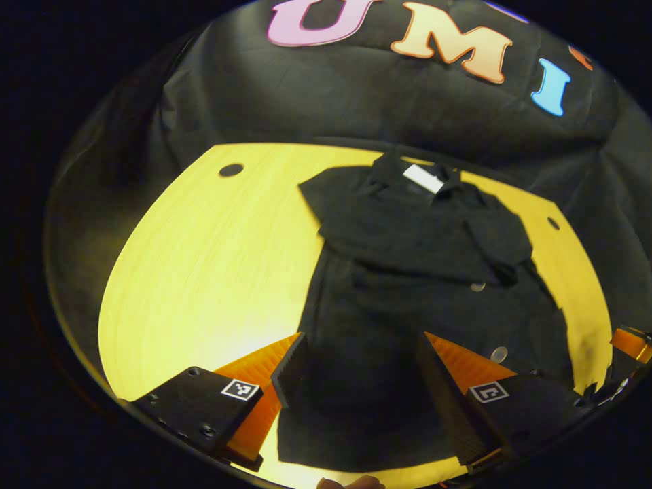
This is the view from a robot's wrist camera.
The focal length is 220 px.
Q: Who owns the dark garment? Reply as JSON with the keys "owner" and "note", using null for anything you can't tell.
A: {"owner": null, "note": "The photo doesn't show who owns it."}
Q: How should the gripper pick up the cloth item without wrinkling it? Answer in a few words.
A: Pinch the edges gently and lift slowly.
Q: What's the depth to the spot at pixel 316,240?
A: 27.4 centimeters
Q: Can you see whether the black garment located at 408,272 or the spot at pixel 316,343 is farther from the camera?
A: The black garment located at 408,272
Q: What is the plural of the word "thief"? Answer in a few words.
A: Thieves.
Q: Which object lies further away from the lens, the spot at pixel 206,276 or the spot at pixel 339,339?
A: The spot at pixel 206,276
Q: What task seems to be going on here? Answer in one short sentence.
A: A gripper seems to be handling or folding a piece of clothing laid out on a table.
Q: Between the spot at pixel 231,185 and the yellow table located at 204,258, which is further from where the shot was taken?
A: The spot at pixel 231,185
